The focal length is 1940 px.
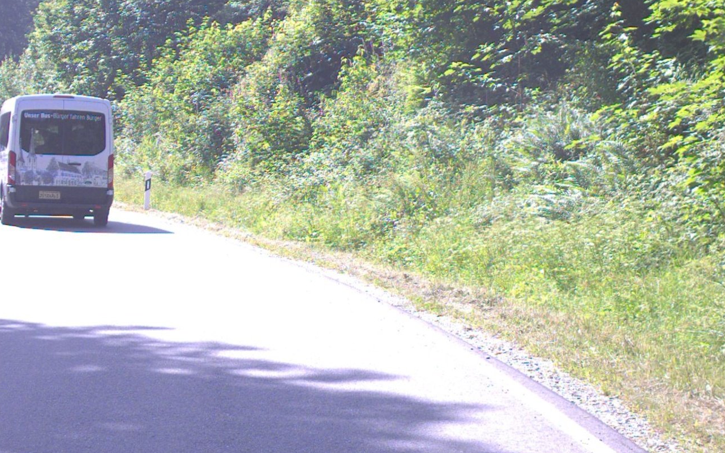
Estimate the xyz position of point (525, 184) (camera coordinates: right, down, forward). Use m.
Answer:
(2.58, -0.66, 30.83)

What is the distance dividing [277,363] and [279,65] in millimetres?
37943

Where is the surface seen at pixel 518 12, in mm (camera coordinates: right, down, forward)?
(3202, -4360, 39864)

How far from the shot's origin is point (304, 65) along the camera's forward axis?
51327 millimetres

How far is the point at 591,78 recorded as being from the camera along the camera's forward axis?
3467 centimetres

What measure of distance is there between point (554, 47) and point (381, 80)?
954 centimetres

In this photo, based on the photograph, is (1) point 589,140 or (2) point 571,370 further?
(1) point 589,140

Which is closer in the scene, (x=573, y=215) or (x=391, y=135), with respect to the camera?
(x=573, y=215)

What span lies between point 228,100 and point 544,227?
99.1 ft

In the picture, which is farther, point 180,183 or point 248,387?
point 180,183

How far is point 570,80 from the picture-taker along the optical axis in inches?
1442

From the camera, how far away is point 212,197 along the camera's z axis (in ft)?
156

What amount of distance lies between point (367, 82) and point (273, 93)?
4.11 metres

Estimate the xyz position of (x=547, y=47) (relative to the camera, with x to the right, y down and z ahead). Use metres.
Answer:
(3.18, -3.06, 33.50)

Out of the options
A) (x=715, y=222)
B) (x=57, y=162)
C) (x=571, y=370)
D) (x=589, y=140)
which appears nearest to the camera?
(x=571, y=370)

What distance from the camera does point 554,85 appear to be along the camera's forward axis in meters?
36.3

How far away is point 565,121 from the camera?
29.6 meters

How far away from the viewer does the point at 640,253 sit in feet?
70.1

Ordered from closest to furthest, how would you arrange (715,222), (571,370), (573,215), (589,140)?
1. (571,370)
2. (715,222)
3. (573,215)
4. (589,140)

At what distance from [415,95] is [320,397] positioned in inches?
1310

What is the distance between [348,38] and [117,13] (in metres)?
28.0

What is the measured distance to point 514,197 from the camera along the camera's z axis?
30.7 metres

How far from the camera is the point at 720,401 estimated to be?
38.5 ft
